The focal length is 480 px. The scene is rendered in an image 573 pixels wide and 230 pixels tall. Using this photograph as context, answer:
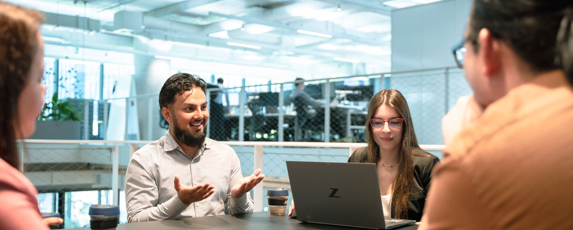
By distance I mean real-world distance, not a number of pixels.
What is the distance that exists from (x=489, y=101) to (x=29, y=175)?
21.1 ft

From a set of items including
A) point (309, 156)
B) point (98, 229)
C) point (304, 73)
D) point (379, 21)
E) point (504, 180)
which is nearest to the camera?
point (504, 180)

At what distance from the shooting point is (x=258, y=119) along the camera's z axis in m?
7.26

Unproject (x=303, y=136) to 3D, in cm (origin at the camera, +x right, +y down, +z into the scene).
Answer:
(25, 31, 681)

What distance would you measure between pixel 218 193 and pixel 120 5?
8.77 metres

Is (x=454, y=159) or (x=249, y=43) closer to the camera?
(x=454, y=159)

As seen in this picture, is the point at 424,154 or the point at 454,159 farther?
the point at 424,154

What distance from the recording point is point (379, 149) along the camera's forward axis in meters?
2.27

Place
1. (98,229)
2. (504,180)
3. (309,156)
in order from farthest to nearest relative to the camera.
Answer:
1. (309,156)
2. (98,229)
3. (504,180)

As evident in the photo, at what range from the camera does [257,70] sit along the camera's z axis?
651 inches

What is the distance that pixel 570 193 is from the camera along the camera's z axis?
490mm

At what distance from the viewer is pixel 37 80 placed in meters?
0.64

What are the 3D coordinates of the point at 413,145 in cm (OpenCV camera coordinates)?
(58, 14, 219)

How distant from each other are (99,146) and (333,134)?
142 inches

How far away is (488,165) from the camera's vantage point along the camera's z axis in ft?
1.66

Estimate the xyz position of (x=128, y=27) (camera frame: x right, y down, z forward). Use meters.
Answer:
(-2.99, -1.66, 9.03)

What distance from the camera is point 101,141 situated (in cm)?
399

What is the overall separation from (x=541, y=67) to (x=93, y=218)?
49.9 inches

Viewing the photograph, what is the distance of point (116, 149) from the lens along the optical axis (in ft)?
12.1

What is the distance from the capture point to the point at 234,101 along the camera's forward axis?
7.75m

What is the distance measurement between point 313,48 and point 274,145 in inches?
437

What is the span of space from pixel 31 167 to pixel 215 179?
477 centimetres

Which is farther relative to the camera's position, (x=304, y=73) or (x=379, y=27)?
(x=304, y=73)
